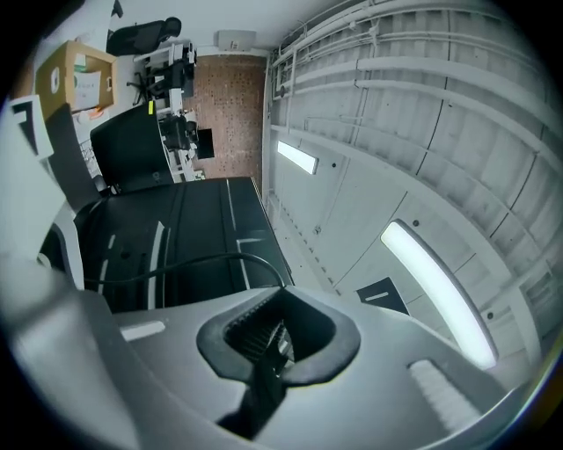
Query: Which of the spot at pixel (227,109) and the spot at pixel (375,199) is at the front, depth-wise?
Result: the spot at pixel (375,199)
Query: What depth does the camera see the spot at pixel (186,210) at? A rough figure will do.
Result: About 0.31 m from the camera.
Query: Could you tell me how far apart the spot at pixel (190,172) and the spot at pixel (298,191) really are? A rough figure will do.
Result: Just about 2.43 m.
